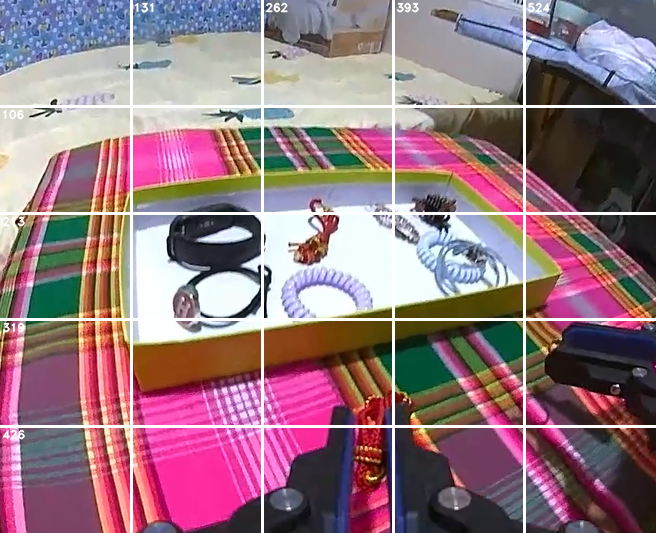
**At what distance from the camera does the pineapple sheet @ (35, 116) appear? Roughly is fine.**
around 66 cm

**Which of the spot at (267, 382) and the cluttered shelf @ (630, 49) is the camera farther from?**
the cluttered shelf @ (630, 49)

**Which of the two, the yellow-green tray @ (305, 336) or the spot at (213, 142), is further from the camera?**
the spot at (213, 142)

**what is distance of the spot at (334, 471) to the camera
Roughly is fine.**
around 8 cm

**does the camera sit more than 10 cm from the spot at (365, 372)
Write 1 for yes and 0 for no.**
1

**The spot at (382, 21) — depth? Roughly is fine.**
around 143 cm

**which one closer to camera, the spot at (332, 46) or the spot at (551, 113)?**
the spot at (551, 113)

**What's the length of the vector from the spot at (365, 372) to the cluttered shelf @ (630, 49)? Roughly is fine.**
around 84 cm

